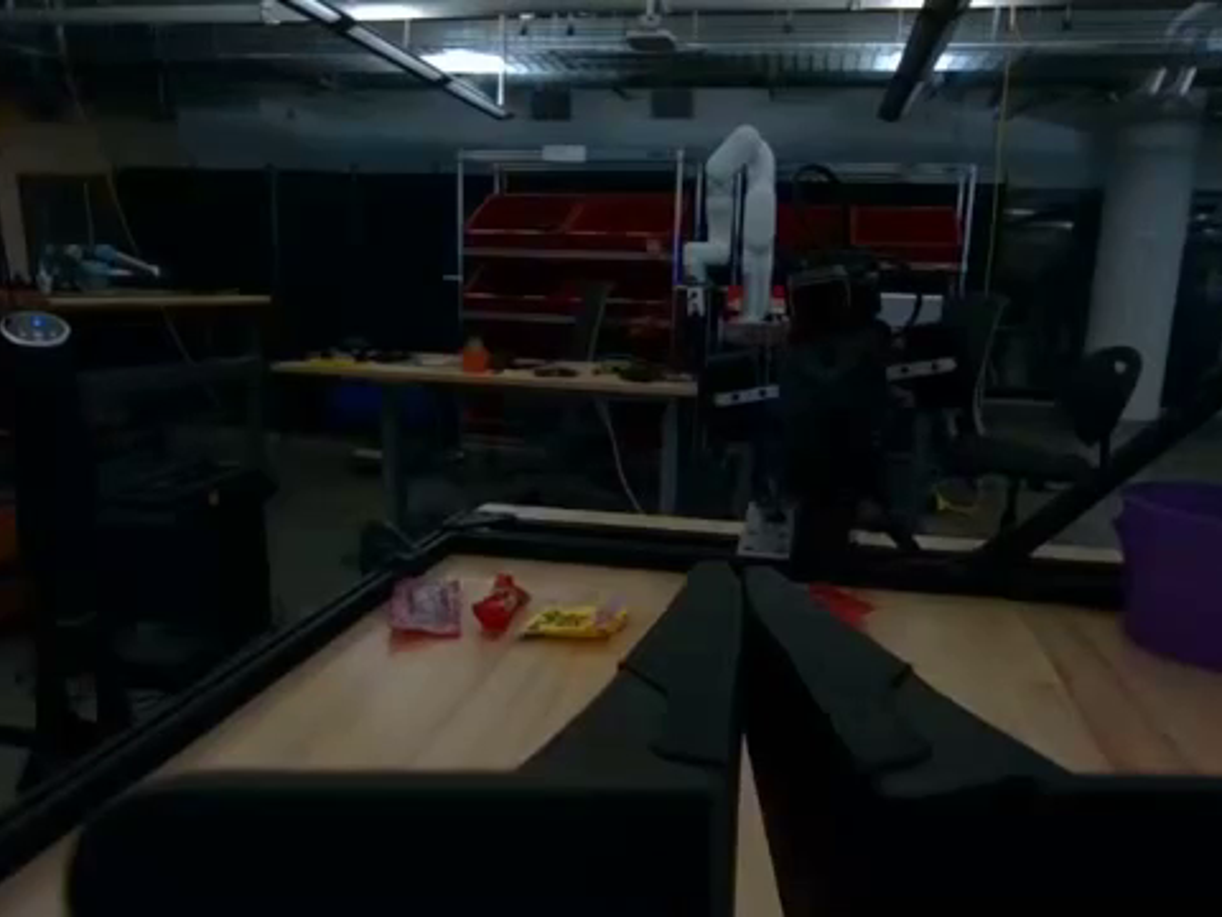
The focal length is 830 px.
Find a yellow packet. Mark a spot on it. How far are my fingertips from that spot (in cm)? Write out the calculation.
Where the fingertips would meet: pixel (749, 610), depth ≈ 11.0 cm
Yellow packet: pixel (568, 622), depth ≈ 64.3 cm
Forward = object depth - fingertip depth = 64.3 - 11.0 = 53.3 cm
Right of the fingertips ≈ -9.1 cm
Down from the fingertips ≈ 10.3 cm
Total distance = sqrt(forward^2 + right^2 + down^2) = sqrt(53.3^2 + (-9.1)^2 + 10.3^2) = 55.0 cm
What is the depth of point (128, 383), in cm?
339.6
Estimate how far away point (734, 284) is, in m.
2.828
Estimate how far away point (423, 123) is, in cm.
476.4
